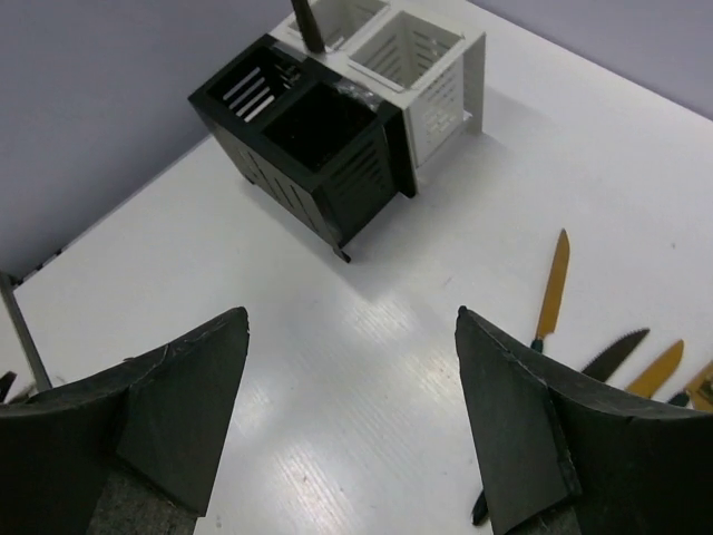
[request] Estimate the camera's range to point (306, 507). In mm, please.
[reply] 367 mm.
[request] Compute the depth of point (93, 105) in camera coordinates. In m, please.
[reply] Estimated at 0.506 m.
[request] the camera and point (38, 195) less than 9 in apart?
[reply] No
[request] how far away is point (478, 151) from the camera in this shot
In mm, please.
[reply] Maybe 485 mm.
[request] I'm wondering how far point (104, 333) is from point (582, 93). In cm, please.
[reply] That's roughly 60.2 cm.
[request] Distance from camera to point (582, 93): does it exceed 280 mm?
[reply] Yes
